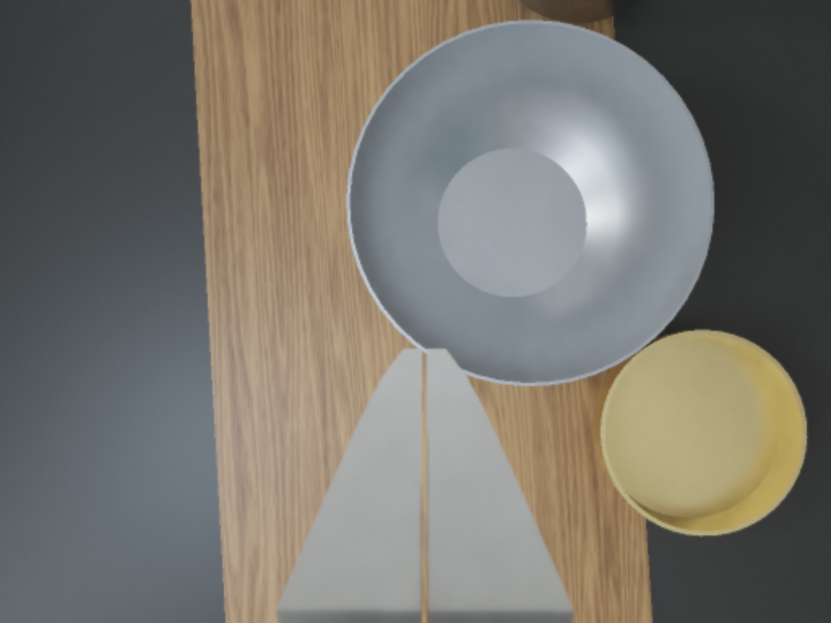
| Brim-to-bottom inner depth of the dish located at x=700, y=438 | 1.9 cm |
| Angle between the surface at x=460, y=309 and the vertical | 49 degrees |
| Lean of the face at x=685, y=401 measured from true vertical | 90 degrees |
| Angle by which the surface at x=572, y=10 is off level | 90 degrees |
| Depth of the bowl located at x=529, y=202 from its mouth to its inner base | 6.0 cm |
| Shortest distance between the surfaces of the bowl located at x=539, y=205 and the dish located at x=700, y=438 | 1.8 cm |
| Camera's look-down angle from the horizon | 89 degrees |
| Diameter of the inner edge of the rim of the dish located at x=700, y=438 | 8.7 cm |
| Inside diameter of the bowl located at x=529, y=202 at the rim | 14.2 cm |
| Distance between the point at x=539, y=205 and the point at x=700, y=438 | 13.3 cm |
